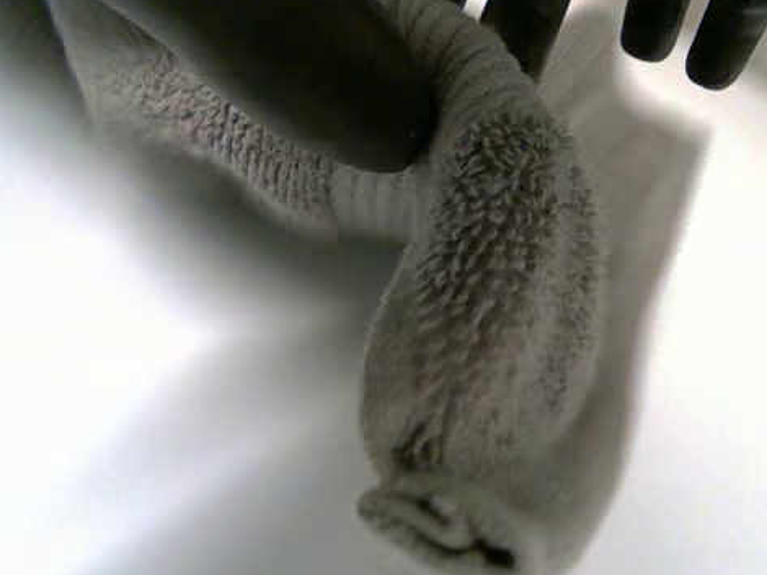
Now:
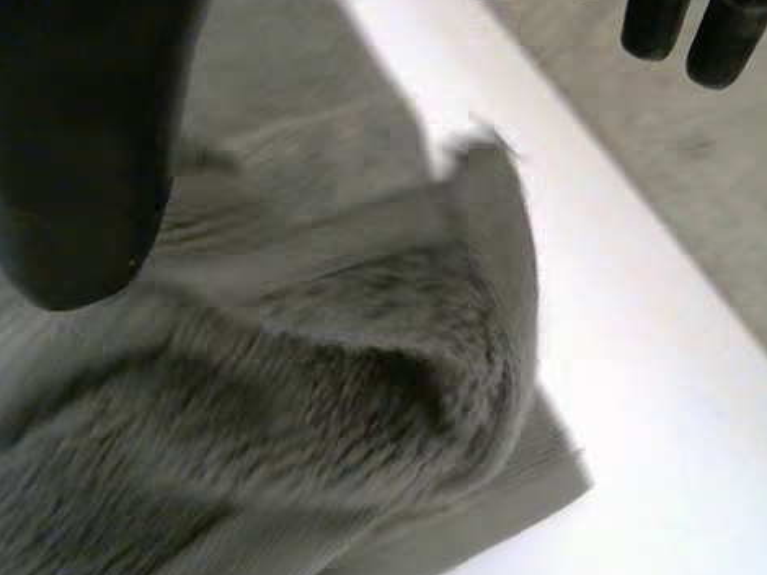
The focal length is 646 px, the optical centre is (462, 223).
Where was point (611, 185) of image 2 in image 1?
out of view
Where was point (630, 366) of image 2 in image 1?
out of view
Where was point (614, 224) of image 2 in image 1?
out of view
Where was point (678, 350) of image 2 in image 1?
out of view
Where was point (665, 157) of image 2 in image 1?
out of view
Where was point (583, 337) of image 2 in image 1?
out of view
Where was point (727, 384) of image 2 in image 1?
out of view
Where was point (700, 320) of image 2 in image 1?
out of view
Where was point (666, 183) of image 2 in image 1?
out of view
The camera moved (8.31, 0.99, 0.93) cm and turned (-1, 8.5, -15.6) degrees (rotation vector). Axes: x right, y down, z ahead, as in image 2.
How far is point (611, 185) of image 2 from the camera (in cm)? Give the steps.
Match in image 1: out of view, so can't triangulate
Depth ~ 59.3 cm
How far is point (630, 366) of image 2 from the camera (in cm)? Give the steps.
Match in image 1: out of view, so can't triangulate
Depth ~ 39.9 cm
